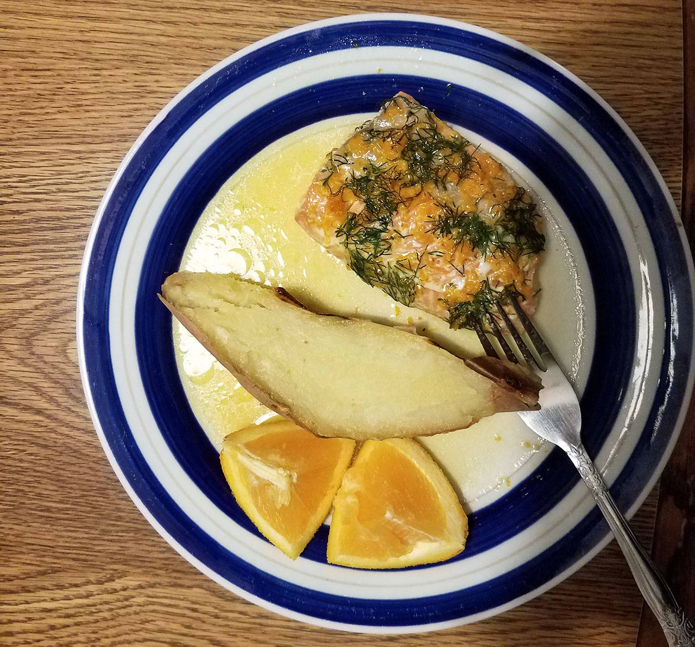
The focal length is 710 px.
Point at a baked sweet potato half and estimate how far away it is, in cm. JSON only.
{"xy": [340, 364], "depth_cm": 30.2}
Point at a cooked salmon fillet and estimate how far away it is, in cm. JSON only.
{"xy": [425, 215], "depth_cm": 29.3}
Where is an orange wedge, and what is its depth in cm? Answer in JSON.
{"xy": [395, 510], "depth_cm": 30.1}
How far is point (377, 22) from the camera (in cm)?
30.4
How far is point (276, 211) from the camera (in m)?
0.323
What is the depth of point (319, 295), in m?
0.326
